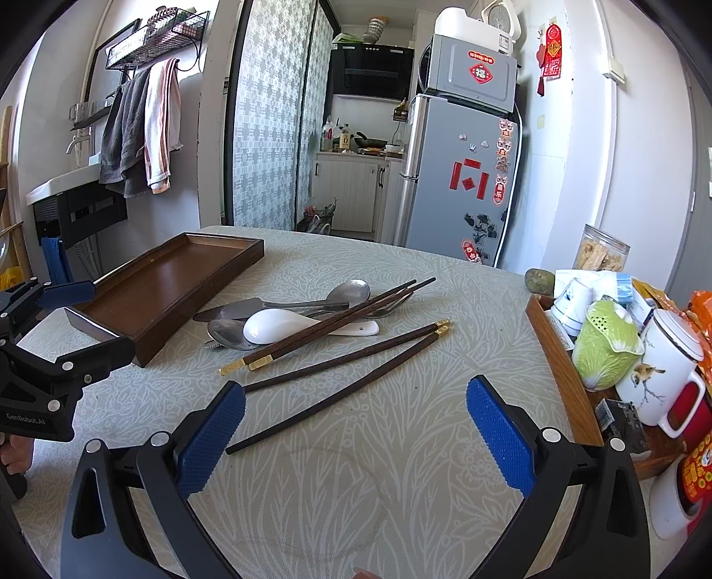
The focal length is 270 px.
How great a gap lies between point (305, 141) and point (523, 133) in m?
1.52

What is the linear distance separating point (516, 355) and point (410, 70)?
2.63m

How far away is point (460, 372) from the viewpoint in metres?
0.23

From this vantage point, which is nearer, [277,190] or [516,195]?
[516,195]

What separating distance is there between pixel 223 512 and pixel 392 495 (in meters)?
0.10

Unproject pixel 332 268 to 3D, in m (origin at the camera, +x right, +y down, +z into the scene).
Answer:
(-0.034, -0.047, 0.403)

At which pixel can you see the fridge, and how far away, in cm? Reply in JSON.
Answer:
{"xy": [459, 177], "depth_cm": 81.9}

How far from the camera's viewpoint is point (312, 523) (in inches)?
4.50

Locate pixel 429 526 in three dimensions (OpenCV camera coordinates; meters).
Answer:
(0.043, 0.132, 0.115)

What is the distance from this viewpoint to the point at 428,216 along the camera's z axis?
904 millimetres

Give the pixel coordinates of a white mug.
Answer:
(663, 369)

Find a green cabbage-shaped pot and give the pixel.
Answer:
(605, 343)

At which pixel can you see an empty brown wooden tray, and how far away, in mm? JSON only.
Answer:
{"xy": [170, 285], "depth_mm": 301}

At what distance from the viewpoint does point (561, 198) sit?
1.946 ft

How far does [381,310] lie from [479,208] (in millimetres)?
764

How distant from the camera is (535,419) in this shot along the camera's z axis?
0.599ft

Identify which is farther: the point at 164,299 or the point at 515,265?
the point at 515,265

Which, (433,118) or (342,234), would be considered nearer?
(433,118)

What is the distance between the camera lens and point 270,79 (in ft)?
3.18

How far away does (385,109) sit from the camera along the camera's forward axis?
82.63 inches

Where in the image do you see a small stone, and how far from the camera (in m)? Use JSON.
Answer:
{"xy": [538, 279], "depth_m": 0.391}

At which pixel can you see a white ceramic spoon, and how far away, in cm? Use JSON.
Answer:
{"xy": [275, 325], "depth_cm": 23.5}

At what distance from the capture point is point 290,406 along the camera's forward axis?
18.8cm
